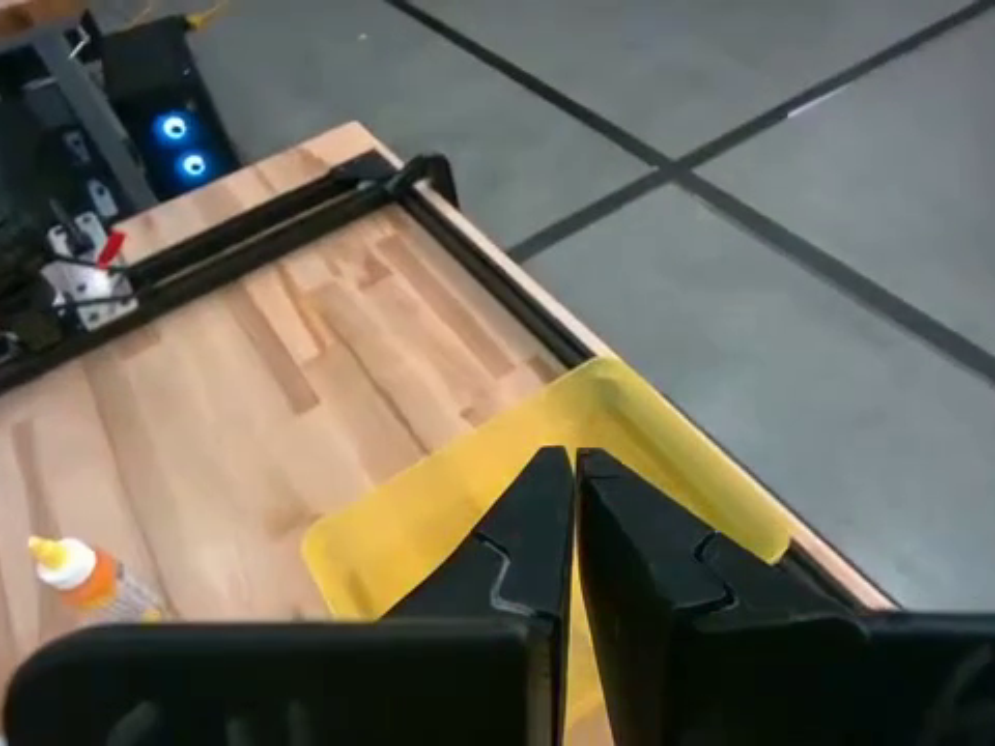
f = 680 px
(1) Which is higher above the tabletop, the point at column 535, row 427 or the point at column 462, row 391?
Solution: the point at column 535, row 427
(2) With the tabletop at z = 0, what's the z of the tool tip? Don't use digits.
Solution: thirty-five centimetres
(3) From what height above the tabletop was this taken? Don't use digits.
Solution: forty-five centimetres
